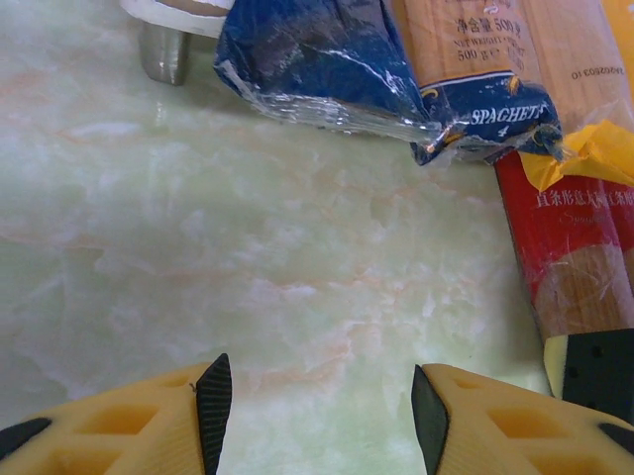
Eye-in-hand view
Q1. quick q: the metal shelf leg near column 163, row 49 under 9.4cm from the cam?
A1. Nope.

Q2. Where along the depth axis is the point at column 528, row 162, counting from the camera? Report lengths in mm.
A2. Roughly 199mm.

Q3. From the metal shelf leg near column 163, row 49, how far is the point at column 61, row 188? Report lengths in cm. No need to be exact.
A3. Roughly 8cm.

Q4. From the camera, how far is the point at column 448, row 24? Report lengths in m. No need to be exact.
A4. Roughly 0.17m.

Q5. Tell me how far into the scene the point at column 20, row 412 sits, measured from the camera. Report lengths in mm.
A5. Roughly 144mm.

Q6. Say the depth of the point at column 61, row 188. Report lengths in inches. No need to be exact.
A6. Roughly 7in.

